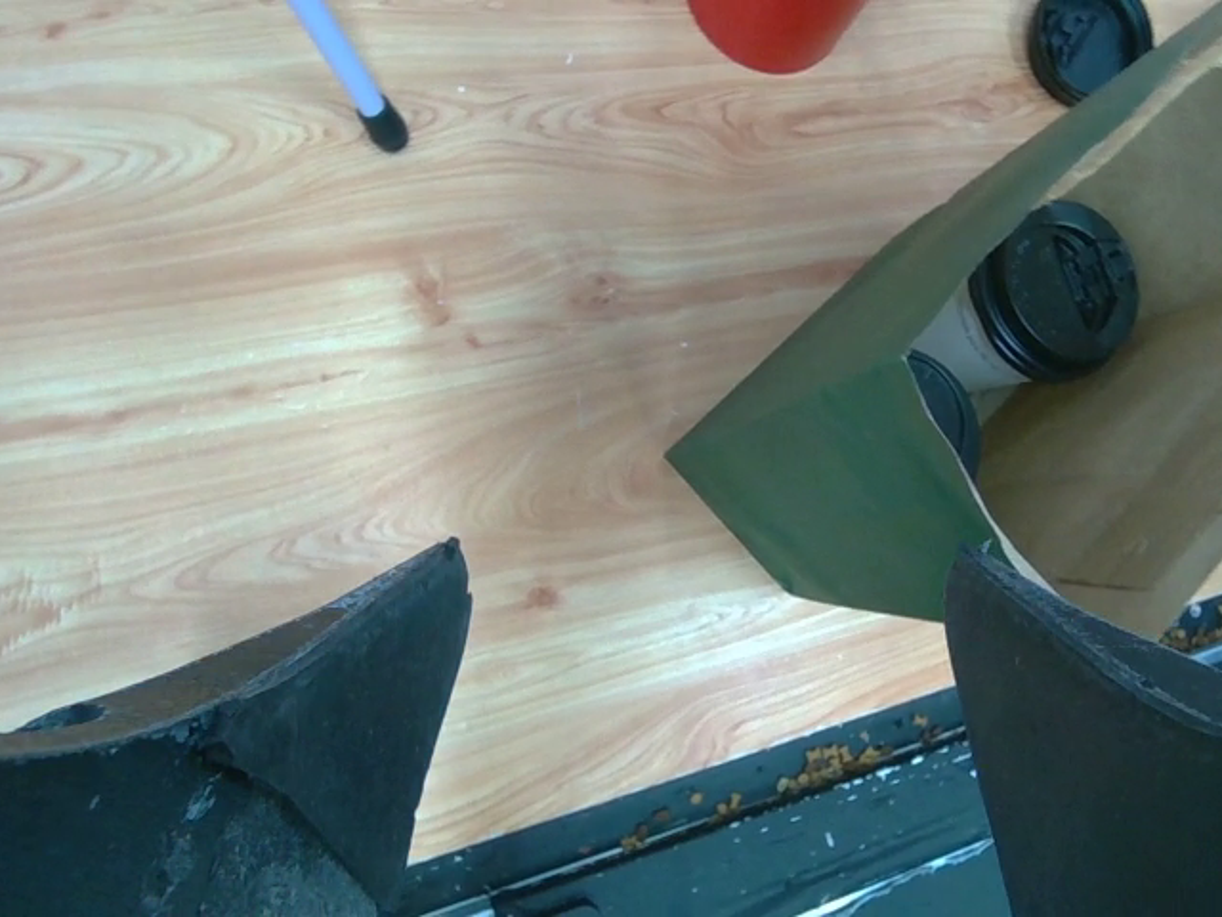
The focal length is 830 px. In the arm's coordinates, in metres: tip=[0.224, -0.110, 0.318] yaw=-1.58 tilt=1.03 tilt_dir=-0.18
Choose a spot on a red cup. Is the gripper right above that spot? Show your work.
Red cup: pixel (774, 37)
Going straight down, the gripper lands at: (545, 562)
Error right in the image ~ 0.113 m
Error up in the image ~ 0.303 m
Image right, in the arm's axes = (cos(yaw), sin(yaw)) = (cos(-1.58), sin(-1.58)) = (-0.009, -1.000)
Image up, in the arm's axes = (-sin(yaw), cos(yaw)) = (1.000, -0.009)
Move = error right * image right + error up * image up = 0.113 * (-0.009, -1.000) + 0.303 * (1.000, -0.009) = (0.302, -0.116) m
New position = tip + move = (0.224, -0.110) + (0.302, -0.116) = (0.526, -0.226) m
Distance to move = sqrt(0.302**2 + (-0.116)**2) = 0.324 m
Lined up (within 0.02 m)? 0.324 >= 0.02, so no
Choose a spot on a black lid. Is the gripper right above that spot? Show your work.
Black lid: pixel (1054, 277)
Going straight down, the gripper lands at: (545, 562)
Error right in the image ~ 0.215 m
Error up in the image ~ 0.135 m
Image right, in the arm's axes = (cos(yaw), sin(yaw)) = (cos(-1.58), sin(-1.58)) = (-0.009, -1.000)
Image up, in the arm's axes = (-sin(yaw), cos(yaw)) = (1.000, -0.009)
Move = error right * image right + error up * image up = 0.215 * (-0.009, -1.000) + 0.135 * (1.000, -0.009) = (0.133, -0.216) m
New position = tip + move = (0.224, -0.110) + (0.133, -0.216) = (0.357, -0.326) m
Distance to move = sqrt(0.133**2 + (-0.216)**2) = 0.254 m
Lined up (within 0.02 m)? 0.254 >= 0.02, so no
